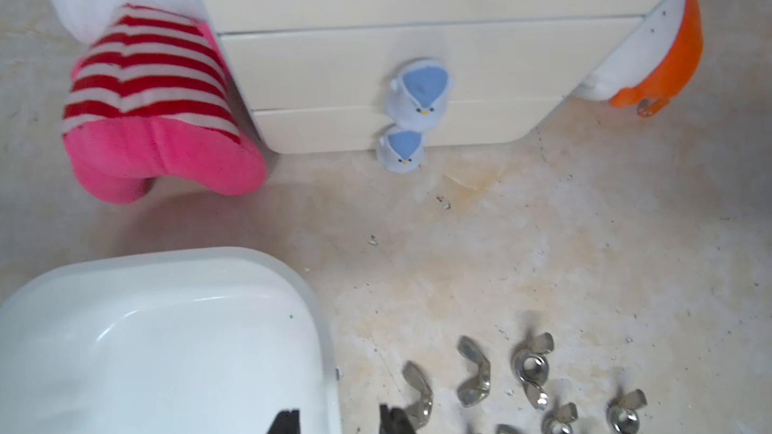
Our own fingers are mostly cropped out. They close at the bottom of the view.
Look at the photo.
range to the pink striped plush at (x=149, y=123) from gripper tips: 15.7cm
